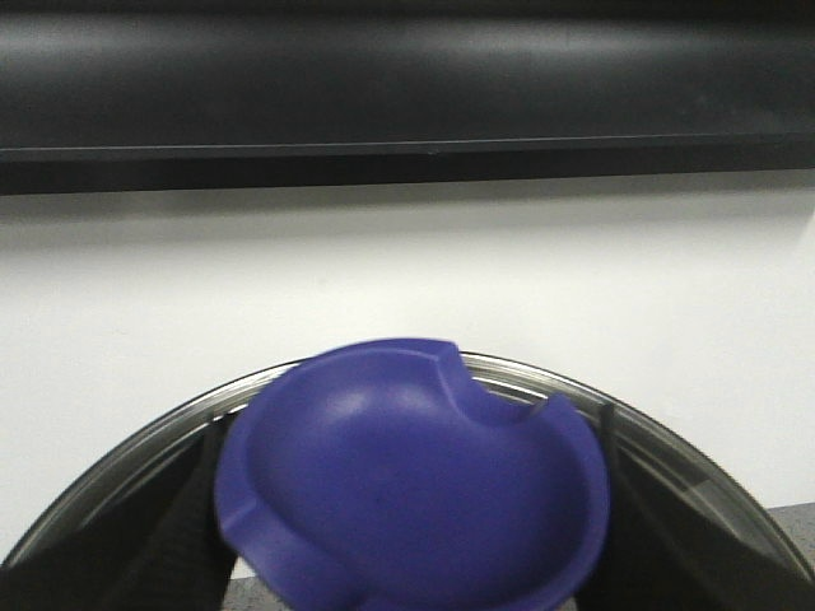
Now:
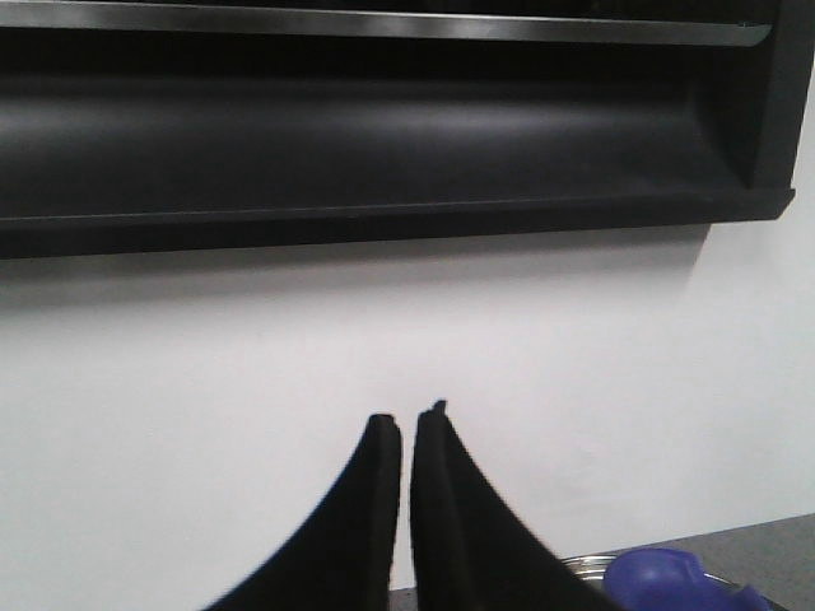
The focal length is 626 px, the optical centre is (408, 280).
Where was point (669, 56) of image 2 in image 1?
out of view
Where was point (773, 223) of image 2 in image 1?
out of view
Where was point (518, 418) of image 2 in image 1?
[599, 379]
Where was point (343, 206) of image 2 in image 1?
[422, 143]
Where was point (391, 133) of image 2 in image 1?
[478, 58]
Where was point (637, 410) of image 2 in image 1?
[730, 375]
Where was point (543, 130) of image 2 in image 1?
[653, 55]
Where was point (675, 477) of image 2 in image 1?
[766, 448]
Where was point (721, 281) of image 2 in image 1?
out of view
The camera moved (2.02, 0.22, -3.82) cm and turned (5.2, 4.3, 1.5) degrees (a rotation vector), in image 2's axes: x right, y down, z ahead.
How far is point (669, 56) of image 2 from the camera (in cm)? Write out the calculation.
Match in image 1: out of view, so can't triangulate
Depth ≈ 45.0 cm
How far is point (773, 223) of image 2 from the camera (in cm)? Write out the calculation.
Match in image 1: out of view, so can't triangulate
Depth ≈ 53.5 cm
